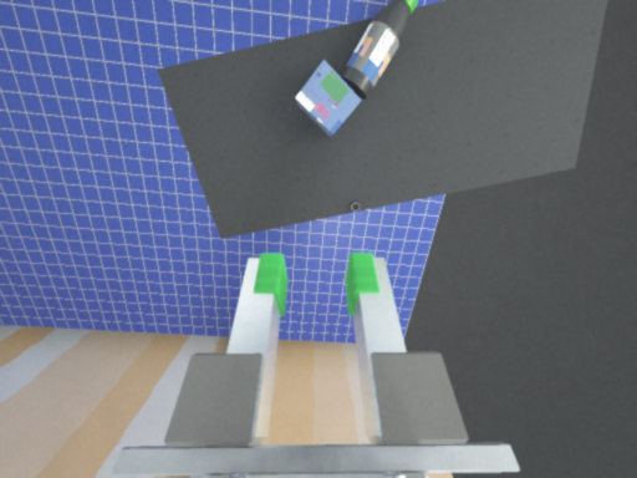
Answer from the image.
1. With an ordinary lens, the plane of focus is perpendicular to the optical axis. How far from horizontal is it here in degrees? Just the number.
21
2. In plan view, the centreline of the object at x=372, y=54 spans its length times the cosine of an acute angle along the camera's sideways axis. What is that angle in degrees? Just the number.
57
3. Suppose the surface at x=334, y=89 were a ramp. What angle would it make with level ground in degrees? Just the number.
0
